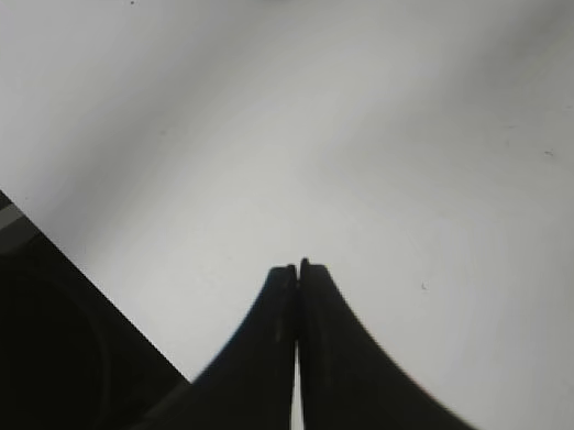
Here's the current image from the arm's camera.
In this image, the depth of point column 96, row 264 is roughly 33.0 centimeters.
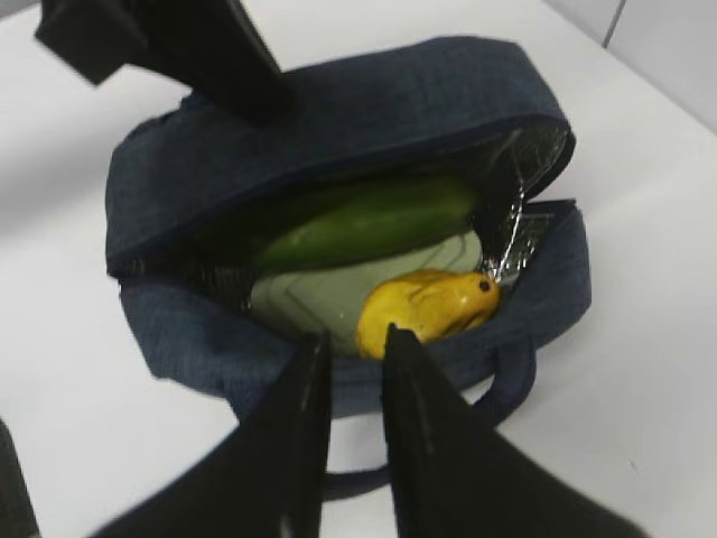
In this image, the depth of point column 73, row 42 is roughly 15.6 centimeters.
